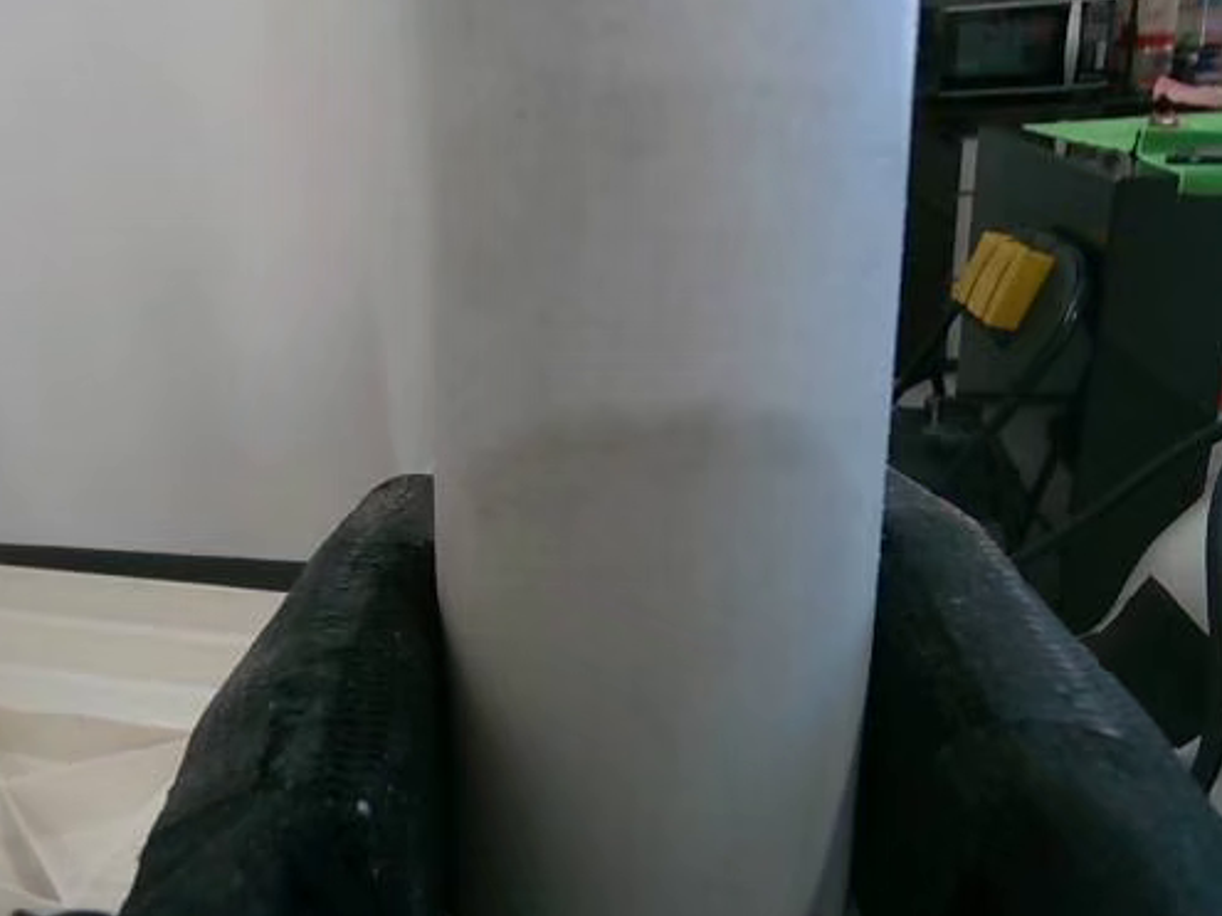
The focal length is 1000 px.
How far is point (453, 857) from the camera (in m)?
0.068
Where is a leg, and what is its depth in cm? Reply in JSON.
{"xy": [660, 423], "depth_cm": 5.8}
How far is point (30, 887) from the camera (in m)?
0.404
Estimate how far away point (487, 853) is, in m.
0.068
